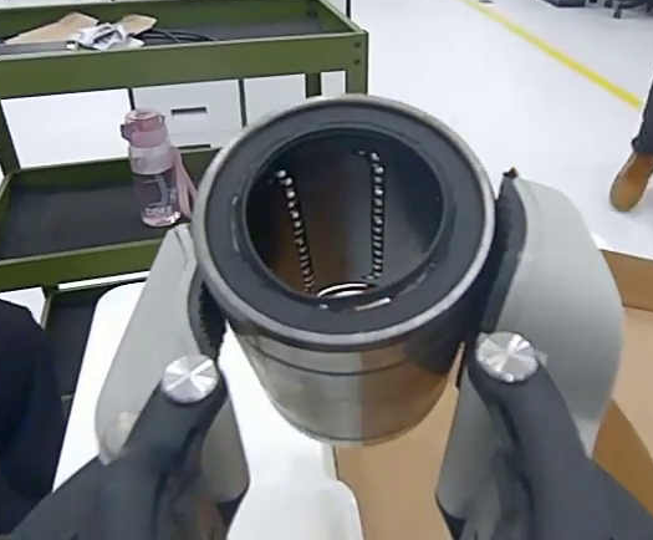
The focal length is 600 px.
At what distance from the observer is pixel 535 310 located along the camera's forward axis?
97 millimetres

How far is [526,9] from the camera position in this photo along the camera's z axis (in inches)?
147.03

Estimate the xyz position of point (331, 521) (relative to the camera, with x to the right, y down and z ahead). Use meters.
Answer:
(0.002, 0.158, 0.384)

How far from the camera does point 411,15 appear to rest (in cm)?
357.8

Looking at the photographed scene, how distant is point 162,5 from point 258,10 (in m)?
0.172

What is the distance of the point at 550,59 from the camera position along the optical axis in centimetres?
295.0

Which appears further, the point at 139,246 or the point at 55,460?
the point at 139,246

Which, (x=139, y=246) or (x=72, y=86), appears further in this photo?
(x=139, y=246)

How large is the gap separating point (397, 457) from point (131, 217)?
814mm

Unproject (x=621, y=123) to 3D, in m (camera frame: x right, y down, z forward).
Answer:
(1.197, -0.598, 2.303)

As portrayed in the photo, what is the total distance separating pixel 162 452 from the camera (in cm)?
8.1

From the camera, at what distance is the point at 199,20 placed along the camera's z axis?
1.088 meters

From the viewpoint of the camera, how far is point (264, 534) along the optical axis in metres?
0.387

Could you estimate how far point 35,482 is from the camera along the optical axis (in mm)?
792

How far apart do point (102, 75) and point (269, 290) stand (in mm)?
805

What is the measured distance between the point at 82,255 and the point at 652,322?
820 millimetres
